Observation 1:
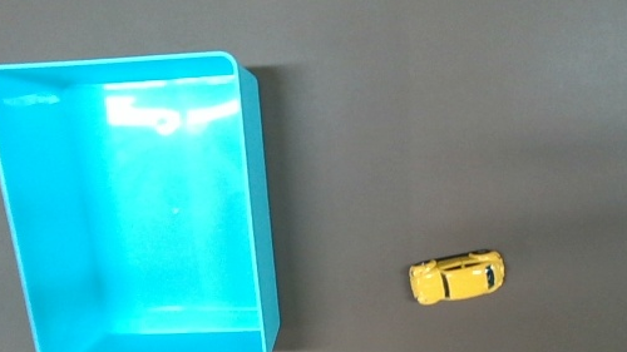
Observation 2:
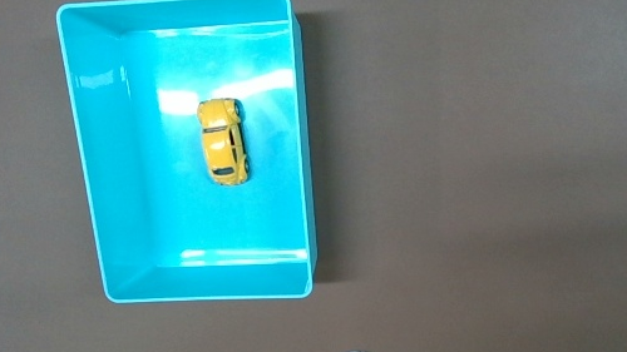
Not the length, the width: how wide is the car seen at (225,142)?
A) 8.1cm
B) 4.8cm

B

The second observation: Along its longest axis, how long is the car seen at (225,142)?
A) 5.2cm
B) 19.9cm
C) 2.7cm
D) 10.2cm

D

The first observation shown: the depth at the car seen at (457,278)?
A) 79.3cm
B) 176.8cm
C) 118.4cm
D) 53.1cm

D

